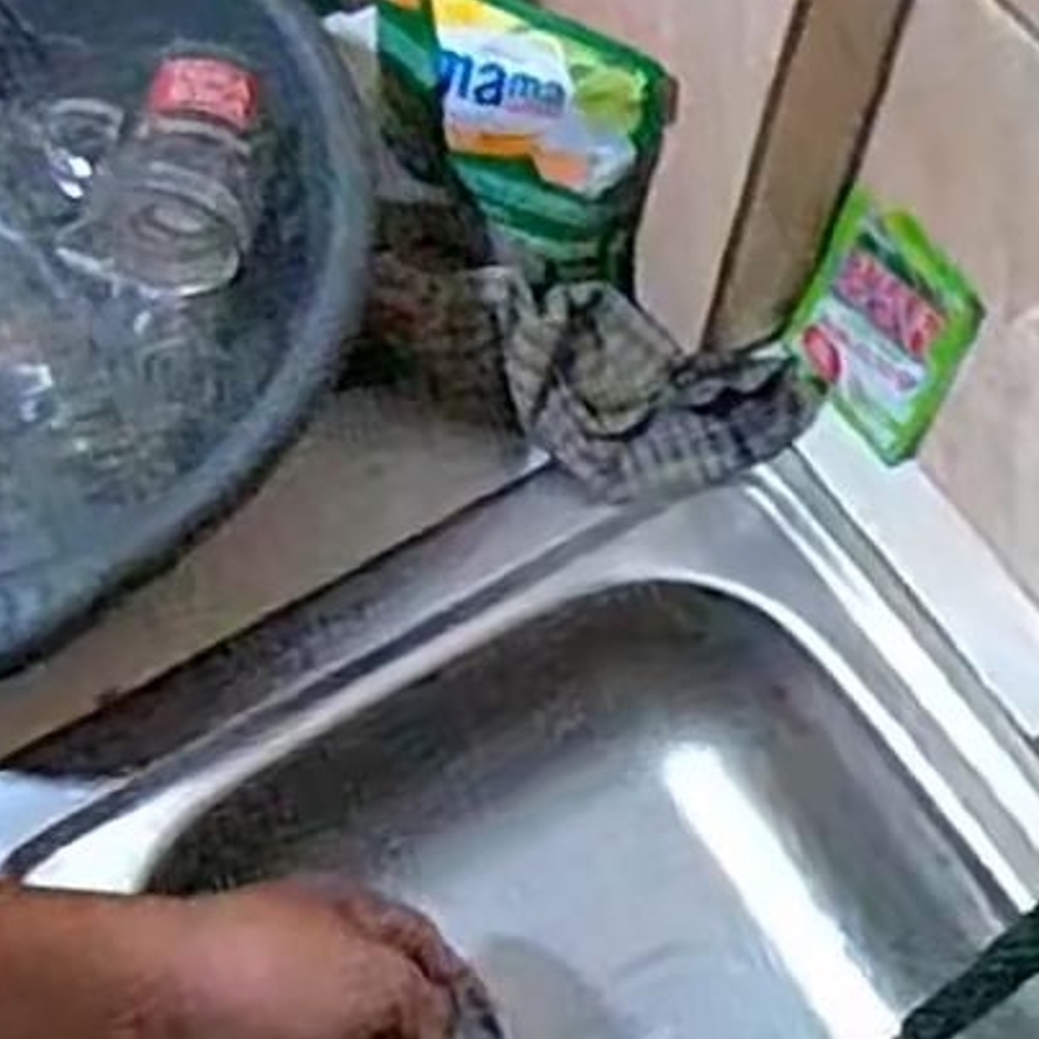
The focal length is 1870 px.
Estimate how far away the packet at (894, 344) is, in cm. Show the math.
Opposite edges: (927, 233), (835, 409)
Actual span ≈ 8.4 cm
Span in the image = √((927 - 835)² + (409 - 233)²) = 199 px
Depth = focal length × actual span / span in the image = 1870 × 8.4 / 199 = 78.9 cm
